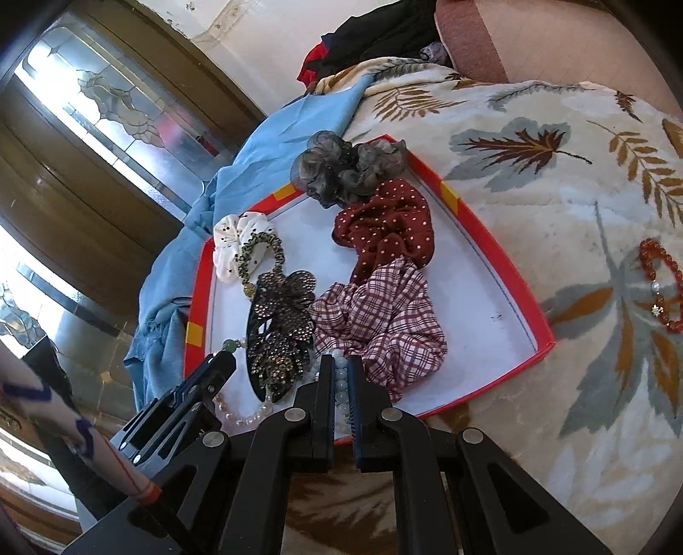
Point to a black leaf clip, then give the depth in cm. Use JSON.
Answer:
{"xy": [282, 324], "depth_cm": 15.9}

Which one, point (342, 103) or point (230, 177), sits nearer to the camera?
point (342, 103)

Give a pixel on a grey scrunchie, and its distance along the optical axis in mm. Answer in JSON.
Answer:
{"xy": [345, 167], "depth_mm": 203}

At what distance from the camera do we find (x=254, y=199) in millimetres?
363

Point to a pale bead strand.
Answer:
(340, 375)

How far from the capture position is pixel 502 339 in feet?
0.414

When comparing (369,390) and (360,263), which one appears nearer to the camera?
(369,390)

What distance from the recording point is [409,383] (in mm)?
129

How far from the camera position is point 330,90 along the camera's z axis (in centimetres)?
49.1

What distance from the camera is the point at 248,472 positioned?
0.052 metres

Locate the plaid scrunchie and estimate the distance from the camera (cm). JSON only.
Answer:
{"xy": [384, 329], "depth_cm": 14.1}

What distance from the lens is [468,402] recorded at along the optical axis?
4.75 inches

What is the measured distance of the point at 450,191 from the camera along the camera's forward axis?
0.163 metres

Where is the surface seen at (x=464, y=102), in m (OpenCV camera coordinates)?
(0.179, -0.271, 0.262)

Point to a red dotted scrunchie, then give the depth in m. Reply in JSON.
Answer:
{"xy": [384, 221], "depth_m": 0.164}

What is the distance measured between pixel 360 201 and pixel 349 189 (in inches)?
0.57

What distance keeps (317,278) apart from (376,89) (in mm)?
410

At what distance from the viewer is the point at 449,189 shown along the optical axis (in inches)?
6.46

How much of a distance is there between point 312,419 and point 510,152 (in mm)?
269

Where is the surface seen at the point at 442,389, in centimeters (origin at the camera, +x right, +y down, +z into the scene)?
(5.9, 5.3, 13.2)

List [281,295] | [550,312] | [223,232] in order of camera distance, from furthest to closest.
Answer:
1. [223,232]
2. [281,295]
3. [550,312]

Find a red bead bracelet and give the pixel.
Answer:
(660, 286)

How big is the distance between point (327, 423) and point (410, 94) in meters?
0.468
